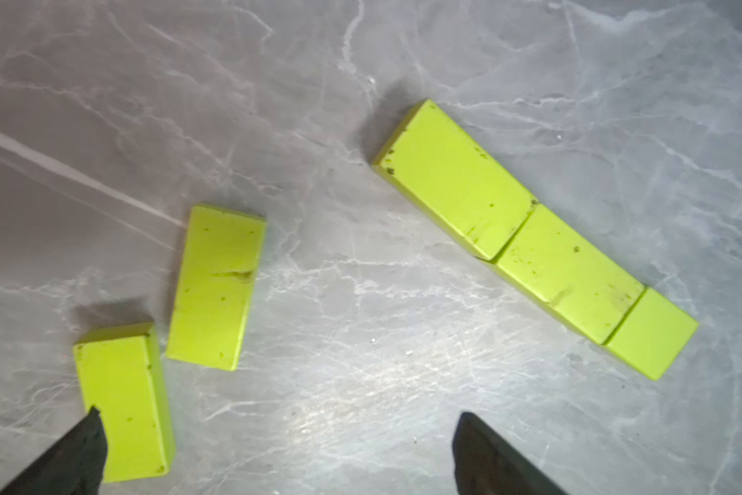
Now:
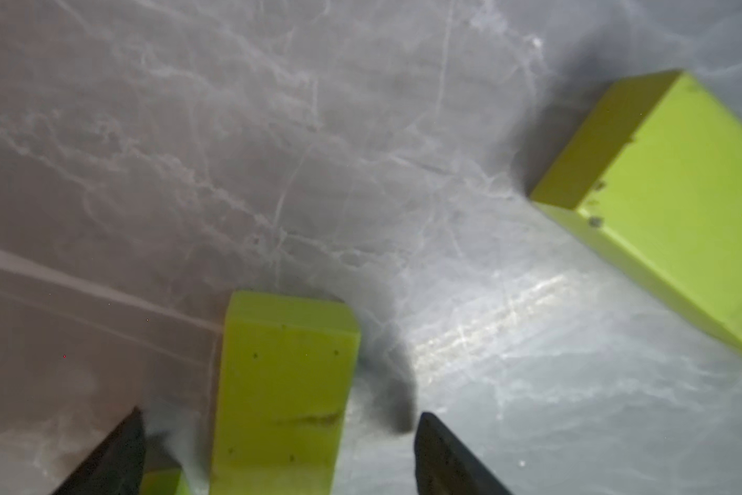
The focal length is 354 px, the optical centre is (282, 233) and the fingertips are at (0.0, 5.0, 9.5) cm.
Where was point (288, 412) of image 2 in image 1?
[222, 268]
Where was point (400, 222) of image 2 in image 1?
[298, 171]
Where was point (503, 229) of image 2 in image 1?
[357, 182]
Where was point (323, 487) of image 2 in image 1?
[240, 320]
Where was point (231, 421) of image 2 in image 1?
[189, 271]
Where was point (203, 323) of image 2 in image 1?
[178, 222]
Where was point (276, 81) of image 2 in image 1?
[233, 85]
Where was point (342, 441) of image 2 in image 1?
[253, 294]
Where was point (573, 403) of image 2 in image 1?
[402, 299]
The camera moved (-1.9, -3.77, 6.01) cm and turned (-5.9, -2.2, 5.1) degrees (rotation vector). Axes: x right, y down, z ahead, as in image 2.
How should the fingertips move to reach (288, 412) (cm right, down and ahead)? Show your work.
Same point in image 1: (222, 268)
Lens distortion: small
Without the rotation = (222, 268) rotated by (5.9, 2.2, -5.1) degrees = (238, 236)
Shift in y = 236 - 412 = -176 px
Pixels from centre = 236 - 233 = 3 px
Depth = (focal length · move down - pixels from centre · move ahead) / shift = (354 · (-3.77) - 3 · 6.01) / (-176) = (-1334.58 - 18.03) / (-176) = -1352.61 / (-176) = 7.7 cm
Right of the camera ≈ 0.1 cm
Down from the camera ≈ 3.6 cm
From the fingertips = (right, down, depth) - fingertips = (0.1, 3.6, 7.7) - (0.0, 5.0, 9.5) = (0.1, -1.4, -1.8) cm
Is that point where the fingertips would close? no
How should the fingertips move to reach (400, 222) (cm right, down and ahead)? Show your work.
Same point in image 1: (298, 171)
Lens distortion: small
Without the rotation = (298, 171) rotated by (5.9, 2.2, -5.1) degrees = (305, 131)
Shift in x = 305 - 400 = -95 px
Pixels from centre = 305 - 282 = 23 px
Depth = (focal length · move right - pixels from centre · move ahead) / shift = (354 · (-1.9) - 23 · 6.01) / (-95) = (-672.6 - 138.23) / (-95) = -810.83 / (-95) = 8.5 cm
Right of the camera = (x - centre x) · depth / focal length = (400 - 282) · 8.5 / 354 = 2.8 cm
Down from the camera = (y - centre y) · depth / focal length = (222 - 233) · 8.5 / 354 = -0.3 cm
From the fingertips = (right, down, depth) - fingertips = (2.8, -0.3, 8.5) - (0.0, 5.0, 9.5) = (2.8, -5.3, -1.0) cm
Is that point where the fingertips would close? no
